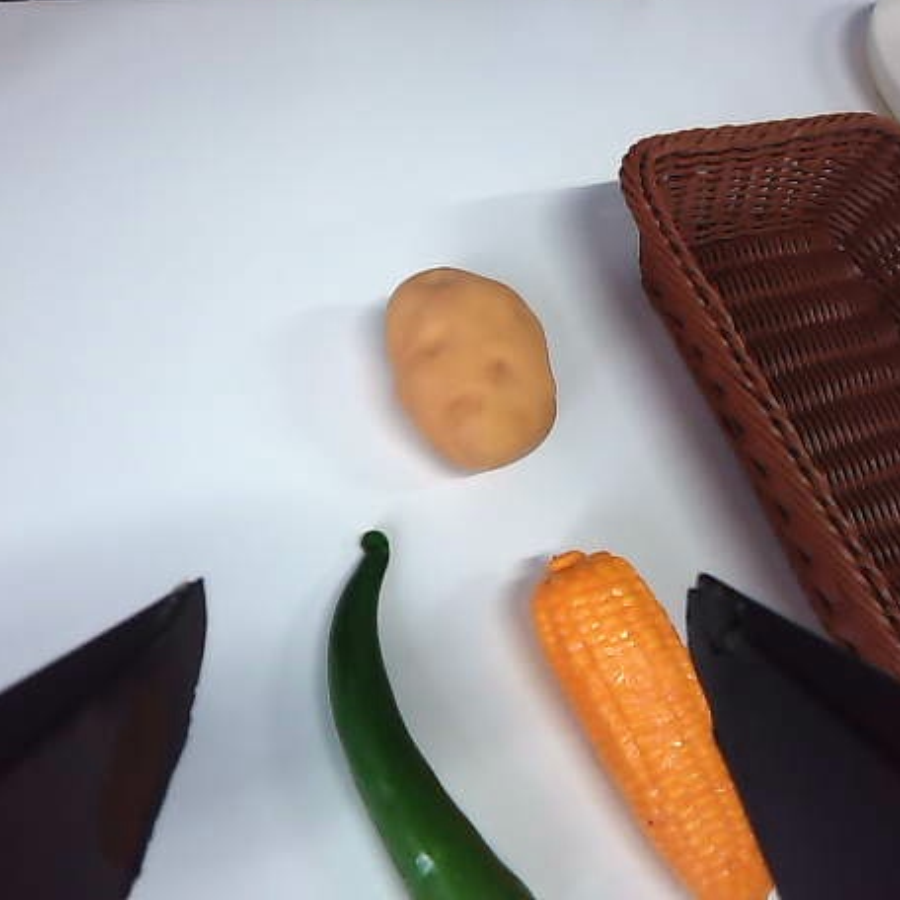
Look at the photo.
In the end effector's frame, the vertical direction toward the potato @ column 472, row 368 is down.
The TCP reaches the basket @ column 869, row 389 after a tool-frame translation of 20.9 cm right, 6.8 cm down and 31.2 cm forward.
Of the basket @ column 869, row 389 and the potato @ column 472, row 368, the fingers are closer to the potato.
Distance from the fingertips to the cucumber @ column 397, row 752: 17.5 cm.
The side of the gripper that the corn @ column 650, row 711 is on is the right.
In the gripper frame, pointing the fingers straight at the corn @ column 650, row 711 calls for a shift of 6.8 cm right and 12.4 cm down.
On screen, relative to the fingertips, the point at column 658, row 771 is lower.
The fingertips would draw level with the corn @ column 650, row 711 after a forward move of 13.5 cm.
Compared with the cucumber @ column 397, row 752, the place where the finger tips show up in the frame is higher.
